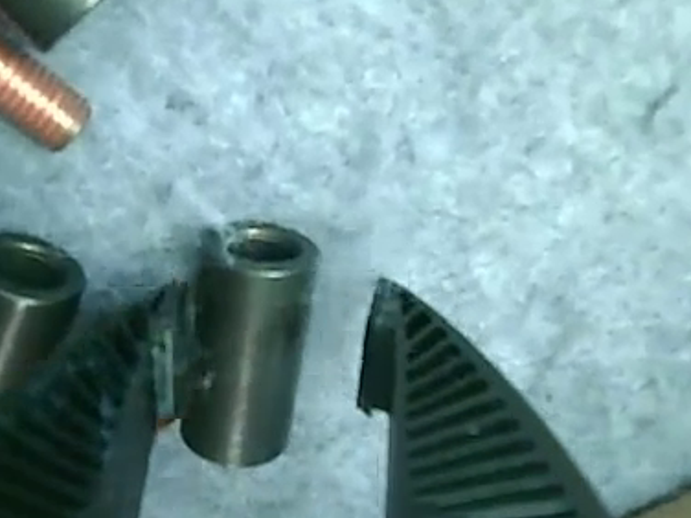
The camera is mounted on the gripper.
The width of the short dark sleeve at (250, 359) is 1.5 cm.
The object referred to as the short dark sleeve at (250, 359) is roughly 3.6 cm long.
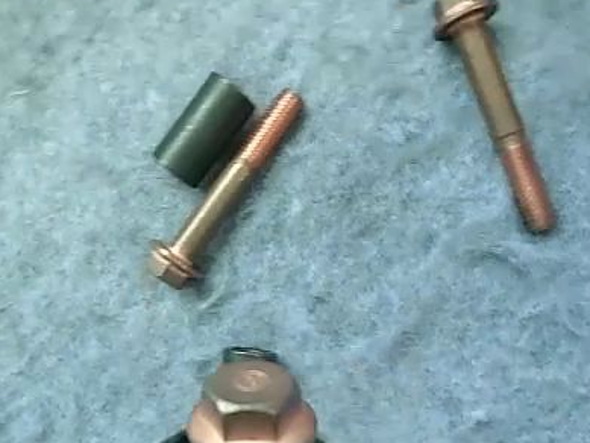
The width of the loose sleeve at (207, 128) is 1.8 cm.
The object referred to as the loose sleeve at (207, 128) is roughly 3.4 cm long.
